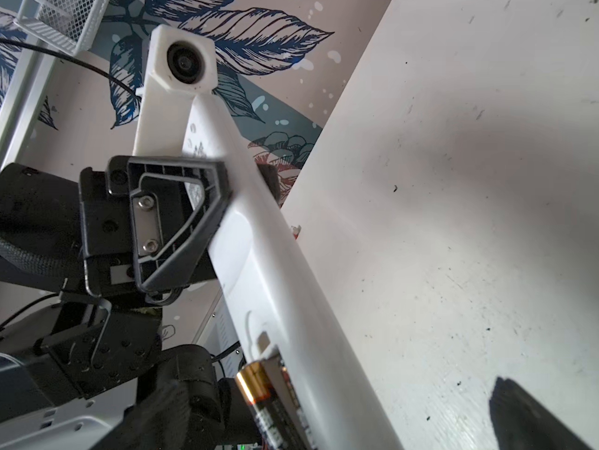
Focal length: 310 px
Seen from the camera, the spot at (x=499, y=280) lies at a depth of 215 mm.
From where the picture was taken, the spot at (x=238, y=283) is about 133 mm away.
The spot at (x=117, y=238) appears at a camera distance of 181 mm.
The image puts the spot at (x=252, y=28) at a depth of 506 mm.
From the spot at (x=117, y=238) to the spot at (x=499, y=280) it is 247 mm.
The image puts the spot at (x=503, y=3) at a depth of 286 mm.
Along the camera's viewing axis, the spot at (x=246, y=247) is 125 mm out.
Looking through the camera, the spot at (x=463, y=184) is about 265 mm away.
